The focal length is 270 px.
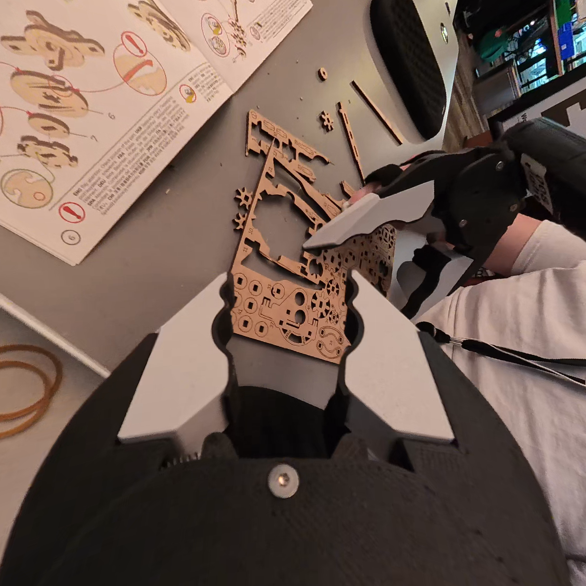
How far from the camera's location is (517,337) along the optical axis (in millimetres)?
316

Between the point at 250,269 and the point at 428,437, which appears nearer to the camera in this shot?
the point at 428,437

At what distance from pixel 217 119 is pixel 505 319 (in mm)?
383

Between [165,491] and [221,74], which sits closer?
[165,491]

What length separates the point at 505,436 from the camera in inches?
2.39

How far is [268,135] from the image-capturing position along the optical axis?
19.8 cm

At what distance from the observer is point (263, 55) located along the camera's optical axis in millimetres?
198

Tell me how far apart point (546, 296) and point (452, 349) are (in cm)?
11.9

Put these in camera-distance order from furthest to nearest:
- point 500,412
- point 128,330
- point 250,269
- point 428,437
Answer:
point 500,412 → point 250,269 → point 128,330 → point 428,437

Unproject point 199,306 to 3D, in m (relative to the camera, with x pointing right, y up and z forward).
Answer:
(-0.037, -0.005, 0.105)

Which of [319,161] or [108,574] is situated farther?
[319,161]

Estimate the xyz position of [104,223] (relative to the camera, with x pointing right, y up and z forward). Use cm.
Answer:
(-8.7, 3.2, 12.1)

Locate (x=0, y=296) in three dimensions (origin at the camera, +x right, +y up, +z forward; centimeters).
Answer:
(-9.9, -0.1, 8.9)

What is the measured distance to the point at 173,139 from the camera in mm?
136

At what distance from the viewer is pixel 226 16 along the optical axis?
0.588 ft

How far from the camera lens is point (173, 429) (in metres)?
0.062

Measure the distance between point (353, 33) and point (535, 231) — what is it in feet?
1.136

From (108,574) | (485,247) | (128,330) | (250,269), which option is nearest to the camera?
(108,574)

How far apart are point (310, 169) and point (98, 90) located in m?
0.144

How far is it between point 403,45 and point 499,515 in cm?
45.5

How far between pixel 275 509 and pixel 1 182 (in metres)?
0.147

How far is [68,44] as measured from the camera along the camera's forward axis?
0.365ft

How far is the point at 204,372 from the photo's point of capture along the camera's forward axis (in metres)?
0.076
